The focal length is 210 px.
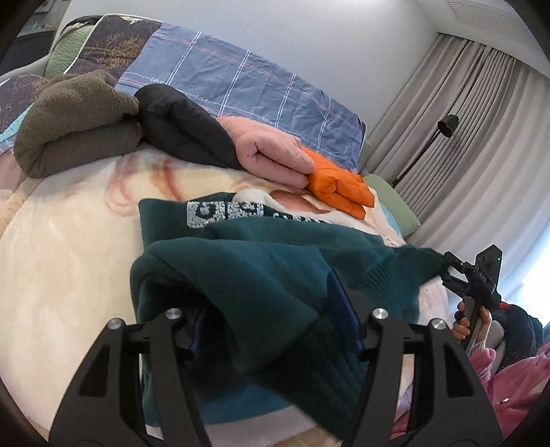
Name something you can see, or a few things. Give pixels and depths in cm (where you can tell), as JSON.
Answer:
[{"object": "black jacket", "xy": [185, 127], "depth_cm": 32.9}, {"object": "brown fleece", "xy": [72, 127]}, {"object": "lamp", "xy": [447, 125]}, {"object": "orange jacket", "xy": [340, 185], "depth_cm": 53.8}, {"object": "blue checked quilt", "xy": [240, 79], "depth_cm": 93.7}, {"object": "pink jacket", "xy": [271, 151], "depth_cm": 45.0}]

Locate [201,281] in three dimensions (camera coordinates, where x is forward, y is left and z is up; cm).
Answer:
(8.9, 3.3, -2.8)

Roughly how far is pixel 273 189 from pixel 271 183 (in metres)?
0.027

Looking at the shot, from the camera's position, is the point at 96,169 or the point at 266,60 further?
the point at 266,60

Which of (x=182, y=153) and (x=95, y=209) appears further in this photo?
(x=182, y=153)

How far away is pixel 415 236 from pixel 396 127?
91.6 centimetres

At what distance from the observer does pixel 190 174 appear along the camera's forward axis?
353mm

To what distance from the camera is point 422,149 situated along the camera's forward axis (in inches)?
48.44

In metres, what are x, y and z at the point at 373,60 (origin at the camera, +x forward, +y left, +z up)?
(1.177, -0.775, 1.248)

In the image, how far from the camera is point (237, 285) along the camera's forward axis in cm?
9.3

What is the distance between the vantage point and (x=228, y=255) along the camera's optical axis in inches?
3.79

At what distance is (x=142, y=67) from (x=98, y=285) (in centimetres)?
105.1

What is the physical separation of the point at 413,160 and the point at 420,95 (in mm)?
619

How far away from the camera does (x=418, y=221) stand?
1.088 meters

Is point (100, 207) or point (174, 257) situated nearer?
point (174, 257)

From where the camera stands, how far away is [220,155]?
406 mm

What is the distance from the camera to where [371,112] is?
60.25 inches

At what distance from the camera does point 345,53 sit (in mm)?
1118
